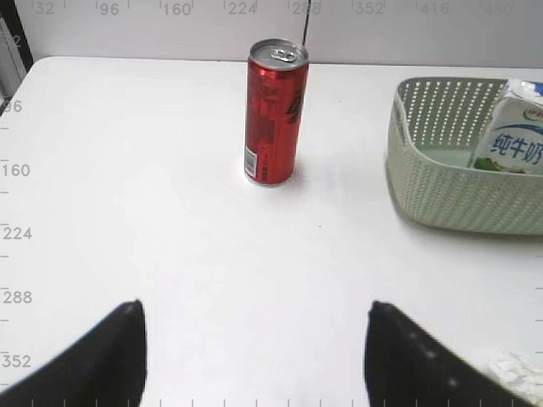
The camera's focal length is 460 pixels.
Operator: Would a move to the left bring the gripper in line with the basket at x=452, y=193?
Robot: No.
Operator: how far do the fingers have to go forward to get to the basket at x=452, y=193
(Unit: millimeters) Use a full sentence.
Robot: The approach-axis offset between the TCP and the basket at x=452, y=193 is 302 mm.
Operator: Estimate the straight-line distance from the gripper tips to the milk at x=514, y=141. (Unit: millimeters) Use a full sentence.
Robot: Measured from the fingertips, the milk at x=514, y=141 is 445 mm away.
